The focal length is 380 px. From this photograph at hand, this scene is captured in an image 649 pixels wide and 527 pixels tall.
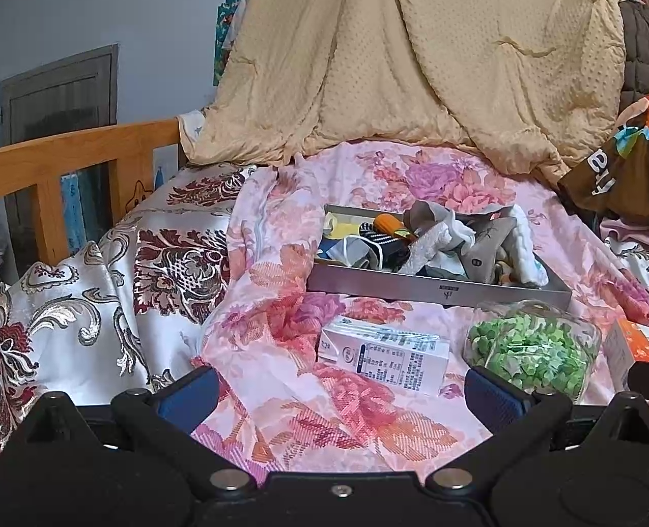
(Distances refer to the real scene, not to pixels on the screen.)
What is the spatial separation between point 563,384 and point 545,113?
2.886 ft

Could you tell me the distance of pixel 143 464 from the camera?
5.8 centimetres

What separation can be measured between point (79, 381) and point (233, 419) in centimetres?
12.7

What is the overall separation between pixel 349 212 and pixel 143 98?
1.161 meters

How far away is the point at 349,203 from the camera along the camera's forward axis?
0.703 meters

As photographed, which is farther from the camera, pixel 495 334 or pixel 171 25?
pixel 171 25

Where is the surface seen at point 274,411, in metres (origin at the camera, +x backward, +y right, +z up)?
(-0.193, -0.027, -0.079)

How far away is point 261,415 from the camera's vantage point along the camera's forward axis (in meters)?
0.192

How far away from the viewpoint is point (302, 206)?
1.564 ft

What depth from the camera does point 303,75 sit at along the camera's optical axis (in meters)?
0.979

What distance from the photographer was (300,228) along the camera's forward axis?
1.456 feet

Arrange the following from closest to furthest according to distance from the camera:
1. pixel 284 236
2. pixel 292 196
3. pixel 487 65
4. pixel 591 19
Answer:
pixel 284 236, pixel 292 196, pixel 591 19, pixel 487 65

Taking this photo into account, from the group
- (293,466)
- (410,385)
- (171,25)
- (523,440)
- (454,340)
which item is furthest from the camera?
(171,25)

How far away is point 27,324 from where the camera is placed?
0.771ft

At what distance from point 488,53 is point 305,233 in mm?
924

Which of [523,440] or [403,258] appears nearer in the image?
[523,440]

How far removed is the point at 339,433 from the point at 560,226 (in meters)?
0.666

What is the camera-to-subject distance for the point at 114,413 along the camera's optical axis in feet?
0.267

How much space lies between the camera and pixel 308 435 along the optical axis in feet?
0.583

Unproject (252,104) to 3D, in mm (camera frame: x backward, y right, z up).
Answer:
(-989, -205, 445)

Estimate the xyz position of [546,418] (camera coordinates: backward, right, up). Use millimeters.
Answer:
(-74, 53, -37)

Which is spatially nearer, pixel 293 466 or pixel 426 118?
pixel 293 466

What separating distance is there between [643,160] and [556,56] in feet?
1.536
